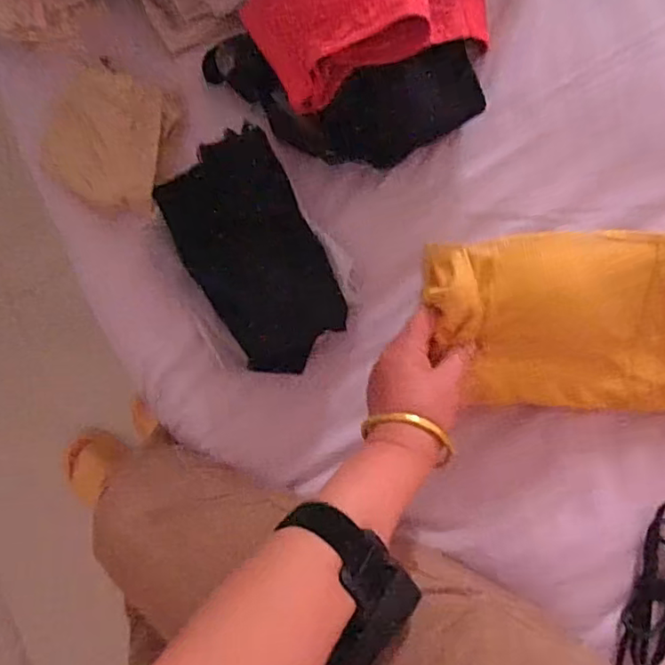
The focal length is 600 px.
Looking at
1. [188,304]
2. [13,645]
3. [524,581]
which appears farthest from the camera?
[13,645]

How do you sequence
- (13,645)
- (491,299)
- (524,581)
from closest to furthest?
1. (491,299)
2. (524,581)
3. (13,645)

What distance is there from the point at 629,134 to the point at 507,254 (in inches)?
6.79

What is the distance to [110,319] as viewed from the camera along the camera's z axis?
1.832ft

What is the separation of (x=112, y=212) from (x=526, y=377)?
37.5cm

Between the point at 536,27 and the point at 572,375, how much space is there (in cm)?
29.2

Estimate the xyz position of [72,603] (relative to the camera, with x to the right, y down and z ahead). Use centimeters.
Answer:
(-47.9, 49.8, 109.7)

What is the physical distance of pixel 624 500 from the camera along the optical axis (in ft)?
1.550

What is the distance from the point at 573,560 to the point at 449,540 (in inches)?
3.93

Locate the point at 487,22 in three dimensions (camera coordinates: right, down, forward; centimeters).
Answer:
(13.1, -26.2, 50.4)

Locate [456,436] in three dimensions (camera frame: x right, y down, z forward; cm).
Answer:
(10.2, 8.6, 49.0)

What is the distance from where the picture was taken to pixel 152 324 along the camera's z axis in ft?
1.754

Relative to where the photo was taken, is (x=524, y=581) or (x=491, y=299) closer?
(x=491, y=299)

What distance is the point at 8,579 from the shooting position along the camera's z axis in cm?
106.2

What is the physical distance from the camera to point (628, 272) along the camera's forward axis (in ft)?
1.381

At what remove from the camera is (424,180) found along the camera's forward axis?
0.506 metres

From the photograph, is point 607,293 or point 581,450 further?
point 581,450

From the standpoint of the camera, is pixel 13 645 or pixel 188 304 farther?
pixel 13 645

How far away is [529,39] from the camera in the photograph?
1.635 feet

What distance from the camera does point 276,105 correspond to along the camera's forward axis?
49.7 cm

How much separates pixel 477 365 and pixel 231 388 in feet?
0.697

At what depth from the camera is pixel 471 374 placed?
437 mm

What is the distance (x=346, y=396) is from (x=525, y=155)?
251 millimetres
